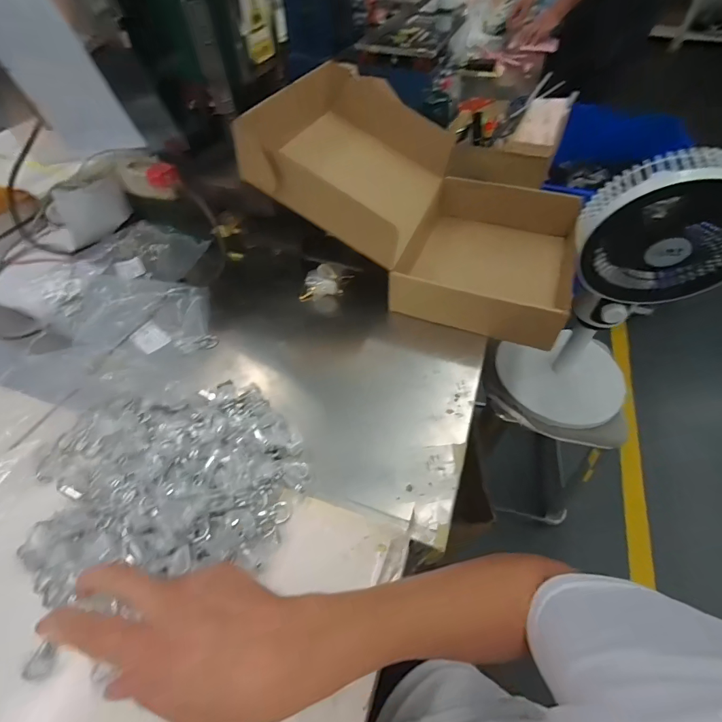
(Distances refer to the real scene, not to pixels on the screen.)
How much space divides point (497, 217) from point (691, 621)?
2.214ft

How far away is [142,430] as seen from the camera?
1.582 ft

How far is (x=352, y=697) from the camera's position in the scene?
0.358m

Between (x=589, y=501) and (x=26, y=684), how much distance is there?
127.5 centimetres

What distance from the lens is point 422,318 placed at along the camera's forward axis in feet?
2.088

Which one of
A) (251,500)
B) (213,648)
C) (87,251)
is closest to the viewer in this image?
(213,648)

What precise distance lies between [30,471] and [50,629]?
301 millimetres

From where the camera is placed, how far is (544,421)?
84.6cm

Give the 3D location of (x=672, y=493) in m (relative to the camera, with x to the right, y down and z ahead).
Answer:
(1.520, 0.646, 1.911)

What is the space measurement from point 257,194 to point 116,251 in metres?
0.326

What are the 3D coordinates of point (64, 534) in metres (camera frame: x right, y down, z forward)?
(-0.310, 0.181, 0.408)

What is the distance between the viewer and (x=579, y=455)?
1169mm

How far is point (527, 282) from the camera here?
62.4 centimetres

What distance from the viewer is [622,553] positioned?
43.50 inches

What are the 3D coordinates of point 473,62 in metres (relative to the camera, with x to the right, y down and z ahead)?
(0.397, -1.055, 1.380)

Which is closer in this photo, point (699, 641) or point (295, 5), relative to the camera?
point (699, 641)

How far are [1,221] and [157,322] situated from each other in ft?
1.284

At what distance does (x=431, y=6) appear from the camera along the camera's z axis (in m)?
1.395

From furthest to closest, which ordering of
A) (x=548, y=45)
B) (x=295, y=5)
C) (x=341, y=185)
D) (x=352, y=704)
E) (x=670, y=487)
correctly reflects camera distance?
(x=670, y=487) > (x=548, y=45) > (x=295, y=5) > (x=341, y=185) > (x=352, y=704)

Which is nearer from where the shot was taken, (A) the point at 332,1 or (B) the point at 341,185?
(B) the point at 341,185

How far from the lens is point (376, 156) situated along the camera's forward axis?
0.804m

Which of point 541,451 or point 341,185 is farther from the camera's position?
point 541,451

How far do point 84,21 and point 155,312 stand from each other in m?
0.376
